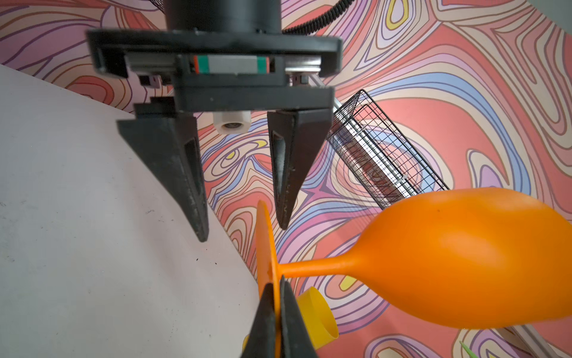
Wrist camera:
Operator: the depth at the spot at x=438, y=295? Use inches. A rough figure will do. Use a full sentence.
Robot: From where the picture was taken, the spot at x=438, y=295 is about 4 inches away.
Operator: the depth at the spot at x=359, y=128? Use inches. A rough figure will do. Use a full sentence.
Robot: From where the picture was taken, the spot at x=359, y=128 is about 20 inches away.
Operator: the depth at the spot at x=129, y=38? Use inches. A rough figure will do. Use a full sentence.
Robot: From where the picture was taken, the spot at x=129, y=38 is about 3 inches away.
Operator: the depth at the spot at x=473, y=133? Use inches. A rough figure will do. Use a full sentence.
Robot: From where the picture was taken, the spot at x=473, y=133 is about 20 inches away.
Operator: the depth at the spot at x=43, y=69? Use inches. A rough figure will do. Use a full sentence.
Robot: From where the picture was taken, the spot at x=43, y=69 is about 17 inches away.
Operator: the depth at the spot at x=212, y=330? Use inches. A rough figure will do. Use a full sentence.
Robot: From where the picture was taken, the spot at x=212, y=330 is about 14 inches away.
